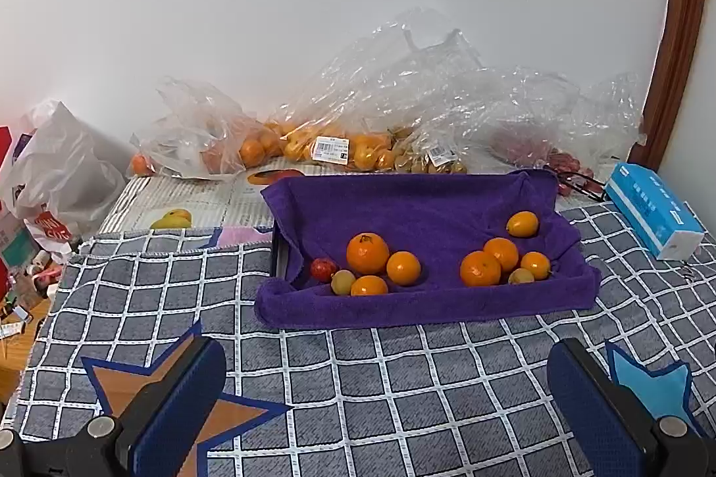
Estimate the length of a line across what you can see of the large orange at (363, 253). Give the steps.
Real span: about 4.4 cm
Edges: (346, 253), (389, 253)
Span in pixels = 389 - 346 = 43 px
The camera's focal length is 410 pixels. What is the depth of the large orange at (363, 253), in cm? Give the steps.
Distance = focal length * real span / span in pixels = 410 * 4.4 / 43 = 42.0 cm
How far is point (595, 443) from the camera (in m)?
0.08
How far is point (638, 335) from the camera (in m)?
0.36
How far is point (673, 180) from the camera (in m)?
0.68
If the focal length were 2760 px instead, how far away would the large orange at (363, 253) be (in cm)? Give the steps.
Distance = focal length * real span / span in pixels = 2760 * 4.4 / 43 = 282.4 cm
